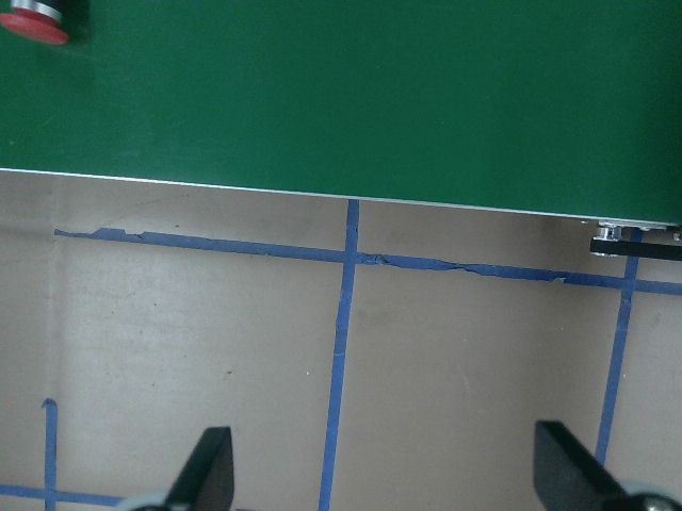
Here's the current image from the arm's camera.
<question>At what distance from the camera does point (279, 386) appear? Give it in mm. A rough figure will do.</question>
<answer>434 mm</answer>
<question>At what distance from the camera does point (595, 289) appear? Give it in mm. A rough figure will do.</question>
<answer>423 mm</answer>
<question>At what distance from the camera does point (474, 299) appear? Give it in mm. A rough figure will do.</question>
<answer>425 mm</answer>
<question>At what distance from the camera does point (367, 268) appear? Give it in mm. A rough figure will do.</question>
<answer>422 mm</answer>
<question>At what distance from the camera does point (658, 168) appear? Give it in mm. A rough figure will do.</question>
<answer>341 mm</answer>
<question>At what distance from the camera does point (95, 280) appear? Give it in mm. A rough figure will do.</question>
<answer>424 mm</answer>
